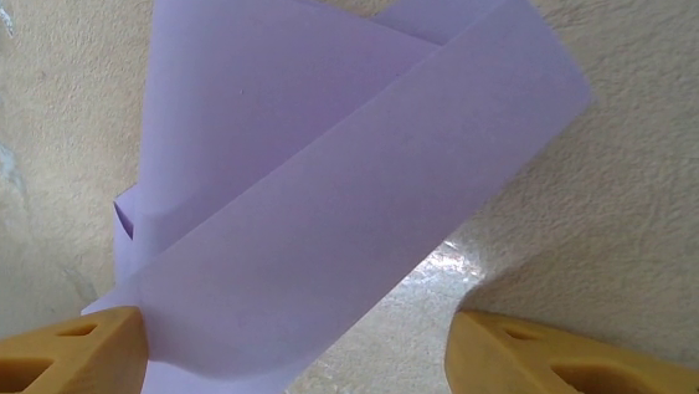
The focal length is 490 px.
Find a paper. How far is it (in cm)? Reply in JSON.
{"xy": [322, 142], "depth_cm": 8.4}
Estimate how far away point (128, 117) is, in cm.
10.9
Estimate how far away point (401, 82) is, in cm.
7.7
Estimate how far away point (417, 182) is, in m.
0.080
